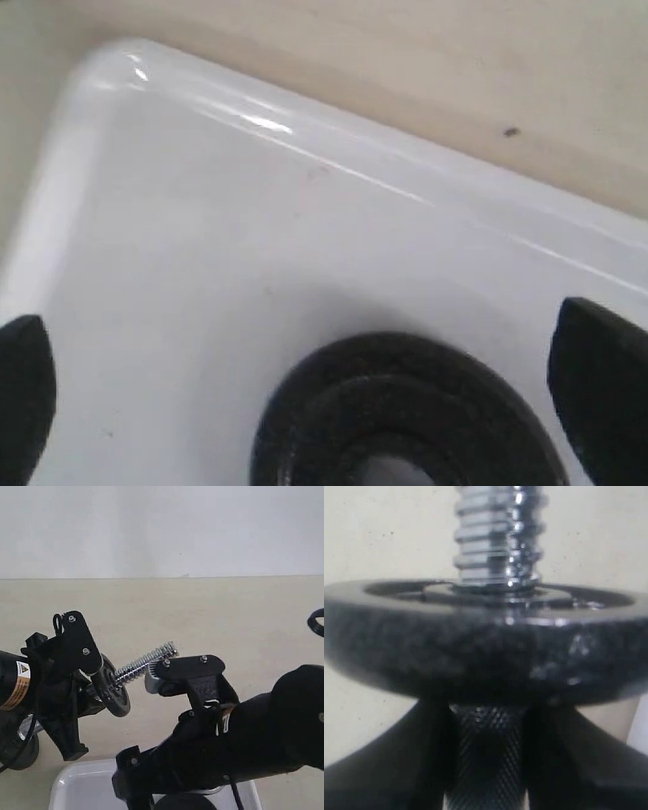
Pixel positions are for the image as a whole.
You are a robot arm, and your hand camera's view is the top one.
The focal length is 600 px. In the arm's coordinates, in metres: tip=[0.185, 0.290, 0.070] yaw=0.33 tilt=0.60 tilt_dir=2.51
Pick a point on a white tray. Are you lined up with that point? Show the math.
White tray: at (189, 237)
Spot straight below the gripper: (378, 325)
Error right in the picture ≈ -0.070 m
Error up in the picture ≈ 0.027 m
Picture right, in the arm's axes = (cos(yaw), sin(yaw)) = (cos(0.33), sin(0.33)) = (0.946, 0.324)
Picture up, in the arm's axes = (-sin(yaw), cos(yaw)) = (-0.324, 0.946)
Move = error right · picture right + error up · picture up = -0.070 · (0.946, 0.324) + 0.027 · (-0.324, 0.946) = (-0.075, 0.003) m
Target = tip + move = (0.185, 0.290) + (-0.075, 0.003) = (0.110, 0.293) m
Distance to move = √((-0.075)² + 0.003²) = 0.075 m
Lined up (within 0.02 m)? 0.075 ≥ 0.02, so no
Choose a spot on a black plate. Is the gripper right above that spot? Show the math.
Black plate: at (408, 439)
Spot straight below the gripper: (378, 325)
Error right in the picture ≈ 0.010 m
Error up in the picture ≈ -0.031 m
Picture right, in the arm's axes = (cos(yaw), sin(yaw)) = (cos(0.33), sin(0.33)) = (0.946, 0.324)
Picture up, in the arm's axes = (-sin(yaw), cos(yaw)) = (-0.324, 0.946)
Move = error right · picture right + error up · picture up = 0.010 · (0.946, 0.324) + (-0.031) · (-0.324, 0.946) = (0.020, -0.026) m
Target = tip + move = (0.185, 0.290) + (0.020, -0.026) = (0.205, 0.264) m
Distance to move = √(0.020² + (-0.026)²) = 0.033 m
Lined up (within 0.02 m)? 0.033 ≥ 0.02, so no
